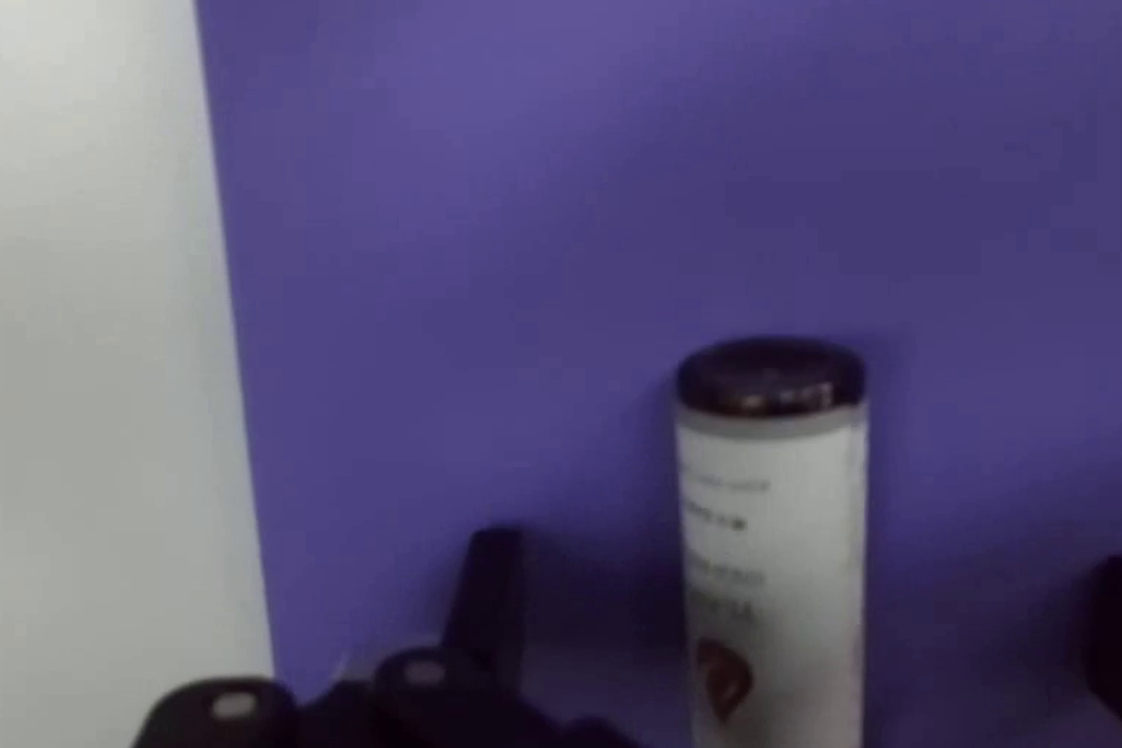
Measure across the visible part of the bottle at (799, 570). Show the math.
True span ≈ 2.3 cm
Edge pixels: (684, 576), (864, 567)
Span in the image = √((864 − 684)² + (576 − 567)²) = 180 px
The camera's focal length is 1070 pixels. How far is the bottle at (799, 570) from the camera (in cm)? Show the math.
Distance from the camera = focal length × true span ÷ span in the image = 1070 × 2.3 ÷ 180 = 13.7 cm
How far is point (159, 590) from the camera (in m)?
0.168
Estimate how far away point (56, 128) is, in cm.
14.2
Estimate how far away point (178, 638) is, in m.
0.171
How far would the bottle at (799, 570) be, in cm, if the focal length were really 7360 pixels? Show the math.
Distance from the camera = focal length × true span ÷ span in the image = 7360 × 2.3 ÷ 180 = 94.0 cm
